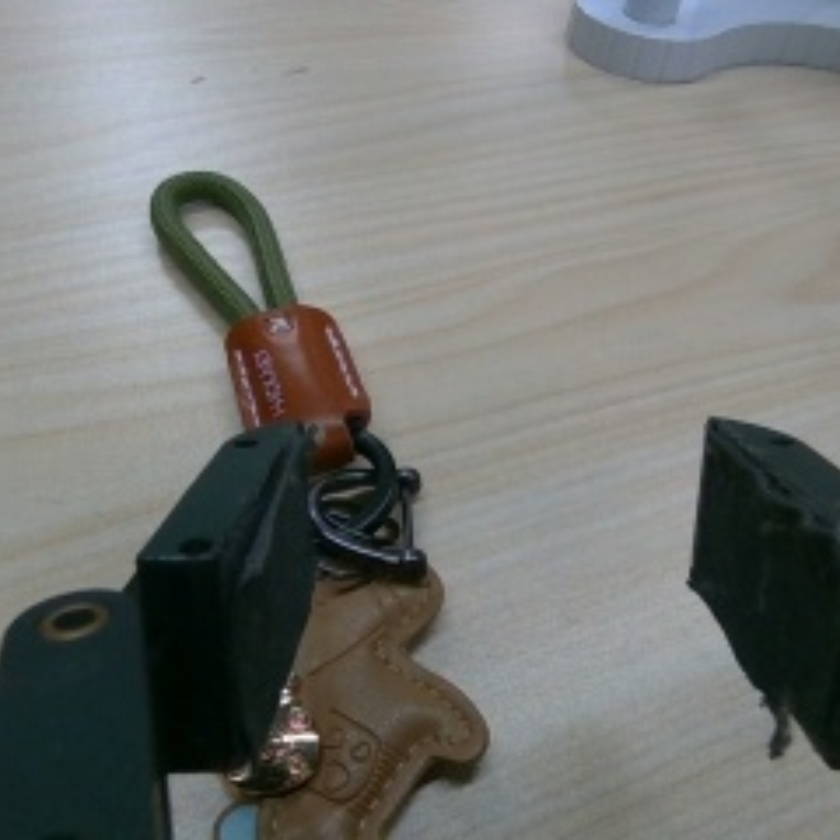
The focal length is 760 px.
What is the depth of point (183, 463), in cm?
15.0
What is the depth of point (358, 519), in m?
0.14
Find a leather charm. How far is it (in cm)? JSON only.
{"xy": [400, 726], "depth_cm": 11.6}
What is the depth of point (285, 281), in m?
0.18
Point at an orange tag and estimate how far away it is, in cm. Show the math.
Location: (299, 383)
Endpoints: (243, 412), (353, 367)
Size in the image = √((353 - 243)² + (412 - 367)²) = 119 px
Real size ≈ 2.4 cm
Distance = focal length · real size / size in the image = 760 · 2.4 / 119 = 15.3 cm
